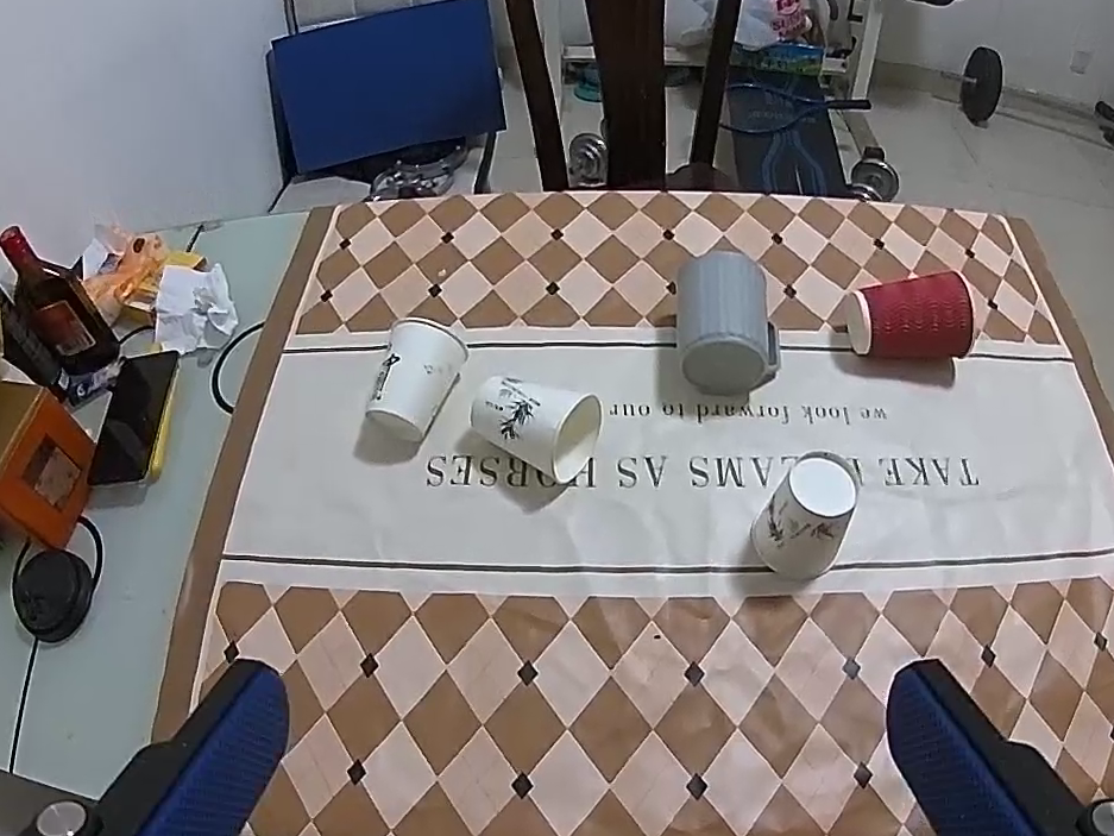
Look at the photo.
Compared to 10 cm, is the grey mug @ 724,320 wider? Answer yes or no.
no
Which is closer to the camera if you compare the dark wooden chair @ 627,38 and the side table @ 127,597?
The side table, it seems.
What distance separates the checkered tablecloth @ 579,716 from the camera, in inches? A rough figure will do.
Depth: 19 in.
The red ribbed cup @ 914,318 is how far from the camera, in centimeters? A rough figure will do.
62 cm from the camera.
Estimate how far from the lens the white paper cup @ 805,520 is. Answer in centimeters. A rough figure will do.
Roughly 49 cm.
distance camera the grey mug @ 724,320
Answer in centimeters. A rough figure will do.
About 60 cm.
